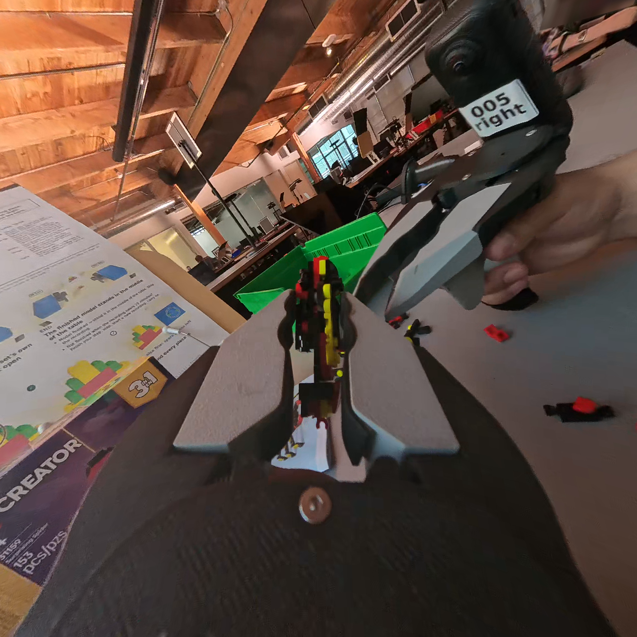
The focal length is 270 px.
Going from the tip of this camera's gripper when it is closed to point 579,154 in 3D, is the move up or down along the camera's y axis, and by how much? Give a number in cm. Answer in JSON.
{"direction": "up", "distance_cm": 23.0}

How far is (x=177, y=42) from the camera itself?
320.6cm

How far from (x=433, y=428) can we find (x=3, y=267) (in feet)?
1.657

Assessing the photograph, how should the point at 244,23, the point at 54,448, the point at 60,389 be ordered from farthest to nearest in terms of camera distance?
the point at 244,23
the point at 60,389
the point at 54,448

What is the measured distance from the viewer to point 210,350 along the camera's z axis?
0.092 meters

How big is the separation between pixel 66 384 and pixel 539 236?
17.97 inches

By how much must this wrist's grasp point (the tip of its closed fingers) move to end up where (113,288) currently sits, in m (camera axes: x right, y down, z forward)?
(-0.272, -0.025, 0.202)

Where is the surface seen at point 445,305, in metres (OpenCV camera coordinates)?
(0.144, -0.014, 0.303)

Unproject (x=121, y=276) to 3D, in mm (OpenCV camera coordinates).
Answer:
(-270, -57, 366)

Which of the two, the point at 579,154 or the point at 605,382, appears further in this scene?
the point at 579,154

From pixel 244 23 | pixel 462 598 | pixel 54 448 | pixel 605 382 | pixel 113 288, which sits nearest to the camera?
pixel 462 598

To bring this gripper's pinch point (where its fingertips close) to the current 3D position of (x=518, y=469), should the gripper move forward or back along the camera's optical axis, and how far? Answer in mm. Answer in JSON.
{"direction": "back", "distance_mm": 93}

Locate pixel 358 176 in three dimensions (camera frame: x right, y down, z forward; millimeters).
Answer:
(498, -1755, 3300)

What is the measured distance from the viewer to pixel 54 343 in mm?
300

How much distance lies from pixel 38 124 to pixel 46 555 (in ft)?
16.693

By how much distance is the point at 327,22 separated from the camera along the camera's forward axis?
14.444ft

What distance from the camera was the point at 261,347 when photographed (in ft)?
0.306

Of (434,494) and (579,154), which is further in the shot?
(579,154)

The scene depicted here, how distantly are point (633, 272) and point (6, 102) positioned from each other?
5104 mm

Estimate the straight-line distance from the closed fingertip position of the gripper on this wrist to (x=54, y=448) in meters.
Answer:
0.222

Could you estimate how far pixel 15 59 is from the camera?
259.0 centimetres

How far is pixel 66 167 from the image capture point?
4.284 m

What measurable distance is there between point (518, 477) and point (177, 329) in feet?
1.251

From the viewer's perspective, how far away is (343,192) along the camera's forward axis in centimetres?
101.7

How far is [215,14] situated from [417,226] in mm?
5400

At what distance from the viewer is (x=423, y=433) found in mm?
66

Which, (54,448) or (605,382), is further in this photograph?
(54,448)
